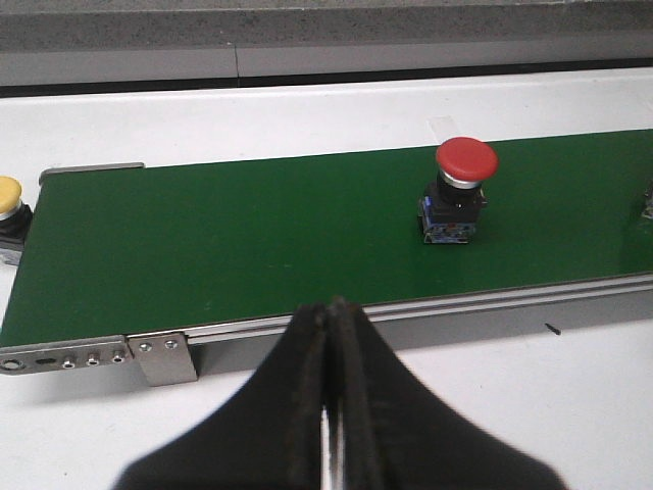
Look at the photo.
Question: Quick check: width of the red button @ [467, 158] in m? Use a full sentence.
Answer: The red button @ [467, 158] has a width of 0.040 metres.

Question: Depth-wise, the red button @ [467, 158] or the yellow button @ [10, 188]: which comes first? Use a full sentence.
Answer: In the comparison between the red button @ [467, 158] and the yellow button @ [10, 188], the closer to the camera is the red button.

